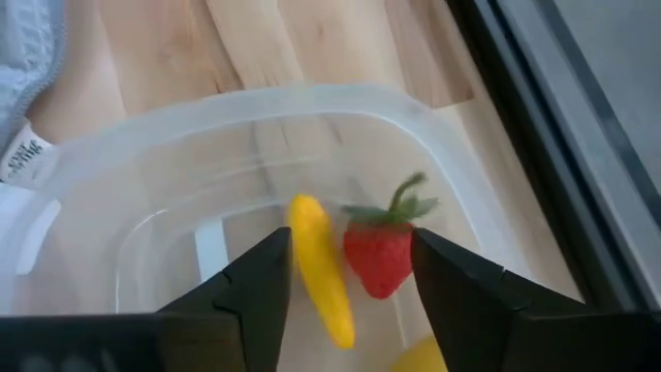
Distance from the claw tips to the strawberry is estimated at 3.1 centimeters.
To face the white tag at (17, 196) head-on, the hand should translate 14.1 centimeters left and 0.2 centimeters up.
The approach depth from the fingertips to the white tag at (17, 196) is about 3.3 centimeters.
